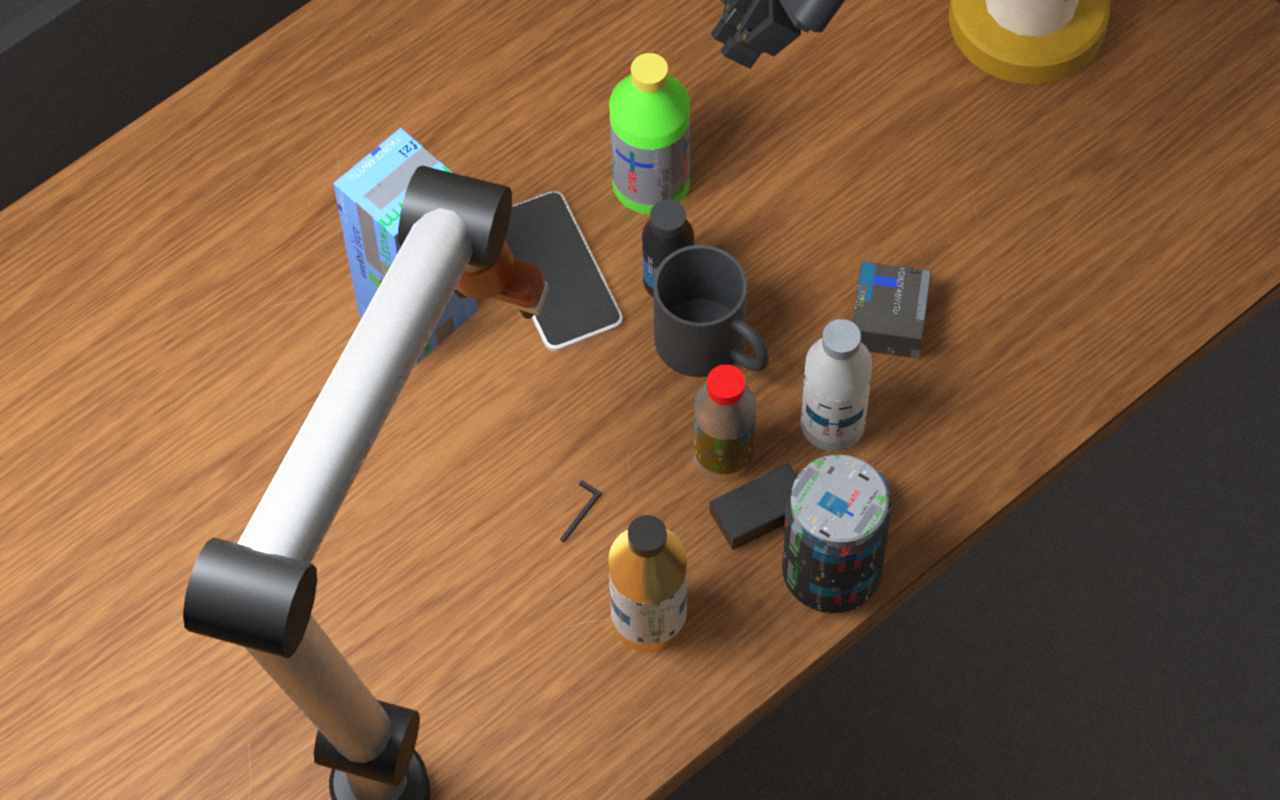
[request] Range to the jar at x=836, y=534 in centimeters?
[reply] 227 centimetres
[request] Tell me the distance from the viewpoint to the bottle at x=648, y=585. Answer in centimeters.
[reply] 227 centimetres
[request] Depth reading at the block at x=754, y=507 in centimeters?
[reply] 241 centimetres
[request] What distance separates the point at x=411, y=359 from the camera in centimeters?
[reply] 192 centimetres
[request] how far the block at x=754, y=507 from the bottle at x=648, y=585
Answer in centimeters.
[reply] 17 centimetres
